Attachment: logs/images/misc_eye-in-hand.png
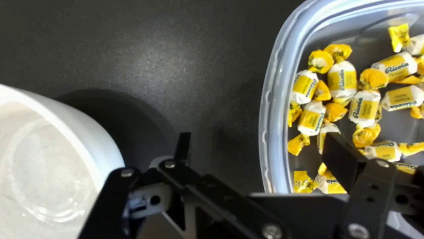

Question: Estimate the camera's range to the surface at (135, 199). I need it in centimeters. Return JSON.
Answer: {"value_cm": 10.0}

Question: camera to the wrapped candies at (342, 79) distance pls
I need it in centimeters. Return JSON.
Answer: {"value_cm": 18.6}

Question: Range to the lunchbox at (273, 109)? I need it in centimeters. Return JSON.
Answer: {"value_cm": 16.5}

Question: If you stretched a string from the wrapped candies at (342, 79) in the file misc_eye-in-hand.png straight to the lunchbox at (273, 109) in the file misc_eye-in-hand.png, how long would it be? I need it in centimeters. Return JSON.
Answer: {"value_cm": 6.6}

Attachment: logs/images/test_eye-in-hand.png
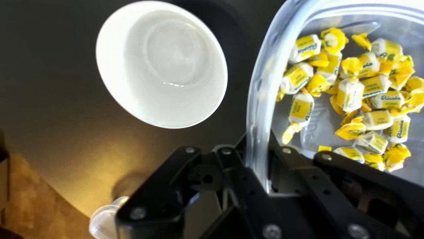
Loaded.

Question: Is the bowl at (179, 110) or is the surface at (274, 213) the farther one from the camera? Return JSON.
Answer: {"value": "bowl at (179, 110)"}

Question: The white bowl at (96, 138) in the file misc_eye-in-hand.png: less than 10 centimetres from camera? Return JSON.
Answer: {"value": false}

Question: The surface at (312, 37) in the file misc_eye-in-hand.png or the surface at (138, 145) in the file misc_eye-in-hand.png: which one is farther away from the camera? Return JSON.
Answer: {"value": "surface at (138, 145) in the file misc_eye-in-hand.png"}

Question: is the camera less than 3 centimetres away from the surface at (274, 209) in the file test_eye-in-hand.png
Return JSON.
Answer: {"value": false}

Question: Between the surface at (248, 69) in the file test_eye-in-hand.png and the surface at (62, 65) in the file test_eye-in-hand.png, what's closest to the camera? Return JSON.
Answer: {"value": "surface at (248, 69) in the file test_eye-in-hand.png"}

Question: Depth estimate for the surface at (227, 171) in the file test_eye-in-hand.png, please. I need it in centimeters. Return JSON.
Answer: {"value_cm": 11.0}

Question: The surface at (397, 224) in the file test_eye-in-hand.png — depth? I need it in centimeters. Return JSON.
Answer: {"value_cm": 9.3}

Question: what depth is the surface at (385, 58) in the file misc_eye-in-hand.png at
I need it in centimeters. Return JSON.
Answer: {"value_cm": 18.3}

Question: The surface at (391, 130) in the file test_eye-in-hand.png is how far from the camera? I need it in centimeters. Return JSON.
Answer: {"value_cm": 20.6}

